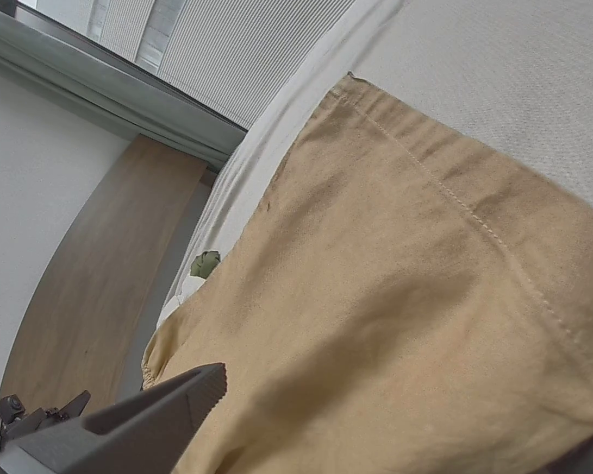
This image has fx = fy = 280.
From the lens, pixel (458, 43) is about 14cm away.
Pixel (354, 32) lies at roughly 40cm from the camera.
Measured point to point, pixel (443, 69) and pixel (172, 151) are 145cm apart.
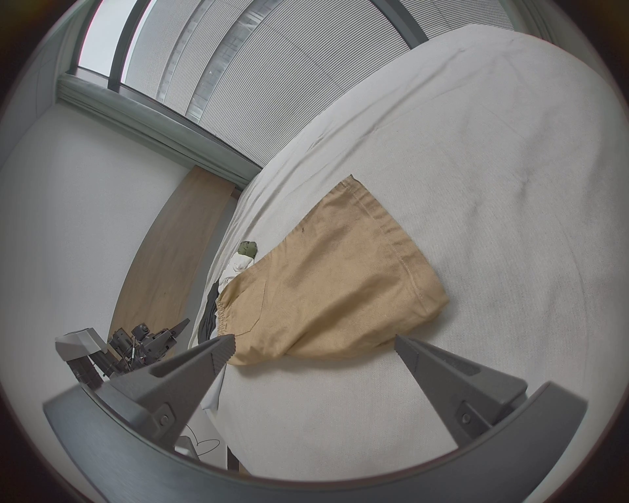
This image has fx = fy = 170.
From the lens, pixel (171, 150) is about 93cm away.
Pixel (181, 147) lies at roughly 92cm from the camera.
Measured point to point, pixel (289, 264) and pixel (236, 322) are 18cm apart.
